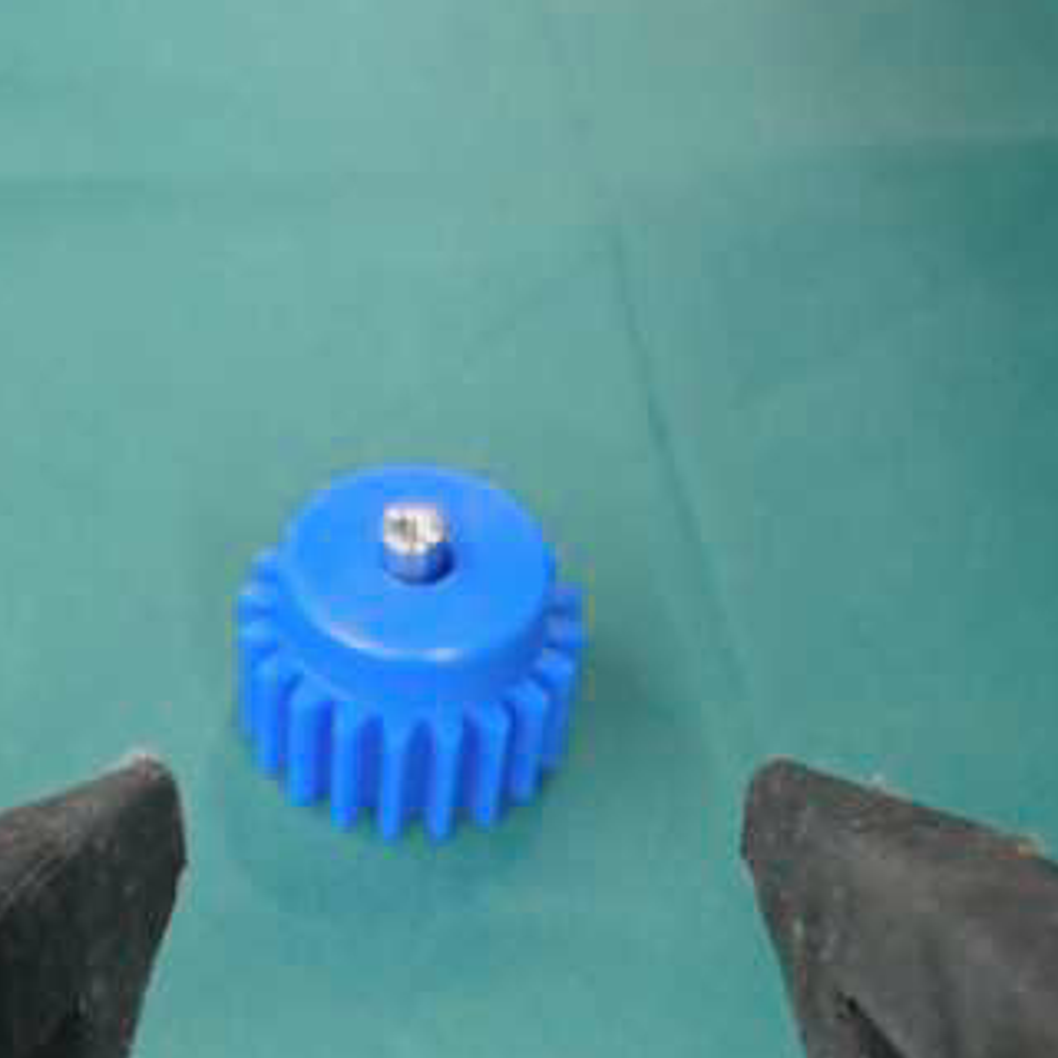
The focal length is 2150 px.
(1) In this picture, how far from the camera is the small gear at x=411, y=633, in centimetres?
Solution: ~38.1 cm
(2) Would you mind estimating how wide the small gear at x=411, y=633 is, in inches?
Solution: ~2.5 in
